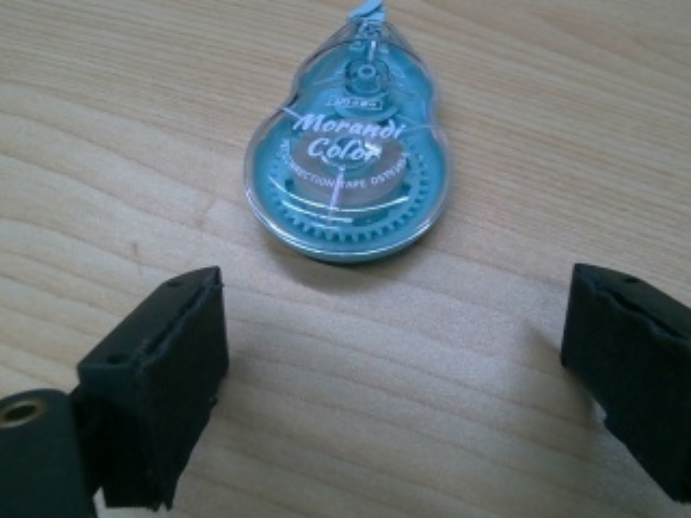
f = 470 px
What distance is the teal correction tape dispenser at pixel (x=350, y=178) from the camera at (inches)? 4.3 in.
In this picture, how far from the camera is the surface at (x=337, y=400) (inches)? Around 3.9 in.
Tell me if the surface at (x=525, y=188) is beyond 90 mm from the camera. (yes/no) Yes.
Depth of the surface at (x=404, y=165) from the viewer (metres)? Approximately 0.110 m.
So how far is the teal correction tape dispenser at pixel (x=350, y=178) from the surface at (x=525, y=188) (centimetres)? Close to 5.0 cm.
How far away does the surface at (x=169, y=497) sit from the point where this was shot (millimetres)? The camera is 65 mm from the surface at (x=169, y=497).
